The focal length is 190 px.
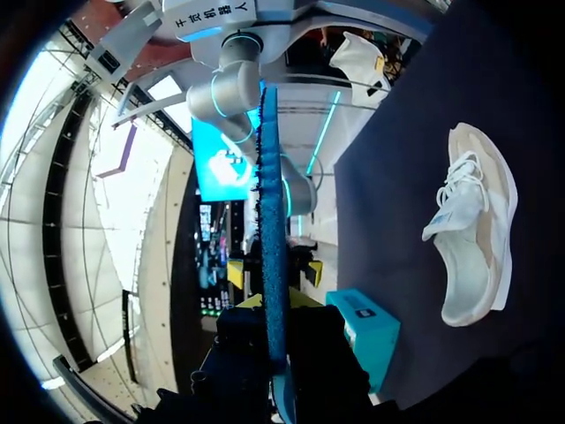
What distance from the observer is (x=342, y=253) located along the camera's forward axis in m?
0.945

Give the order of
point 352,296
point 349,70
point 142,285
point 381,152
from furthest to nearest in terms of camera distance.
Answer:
point 142,285
point 349,70
point 352,296
point 381,152

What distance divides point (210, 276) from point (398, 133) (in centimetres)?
636.6

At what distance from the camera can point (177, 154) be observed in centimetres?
519.0

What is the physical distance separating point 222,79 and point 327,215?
170.05 inches

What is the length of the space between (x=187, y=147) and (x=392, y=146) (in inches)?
244.91

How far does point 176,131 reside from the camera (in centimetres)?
447.5

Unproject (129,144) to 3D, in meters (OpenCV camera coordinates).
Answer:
(-1.779, -0.848, 1.539)

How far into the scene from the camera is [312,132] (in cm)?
435.9

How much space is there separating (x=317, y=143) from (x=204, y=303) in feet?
20.948

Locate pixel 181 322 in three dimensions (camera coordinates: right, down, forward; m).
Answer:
(-3.261, 3.502, 4.797)

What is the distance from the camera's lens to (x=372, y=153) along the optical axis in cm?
56.9

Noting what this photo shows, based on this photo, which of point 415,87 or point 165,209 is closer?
point 415,87

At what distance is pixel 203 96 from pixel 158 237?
561.2 cm

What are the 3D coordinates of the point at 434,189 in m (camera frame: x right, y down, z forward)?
(0.321, -0.056, 0.288)

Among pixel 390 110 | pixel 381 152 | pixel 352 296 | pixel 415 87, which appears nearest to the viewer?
pixel 415 87

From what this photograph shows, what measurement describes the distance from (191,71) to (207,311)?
6.874m

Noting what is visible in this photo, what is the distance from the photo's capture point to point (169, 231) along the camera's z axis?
4.793 meters

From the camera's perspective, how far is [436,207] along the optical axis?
285 mm

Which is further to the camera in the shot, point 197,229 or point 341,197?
point 197,229

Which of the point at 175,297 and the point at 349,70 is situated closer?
the point at 349,70

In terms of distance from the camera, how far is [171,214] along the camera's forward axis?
192.70 inches

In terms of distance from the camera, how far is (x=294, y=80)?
1.534m
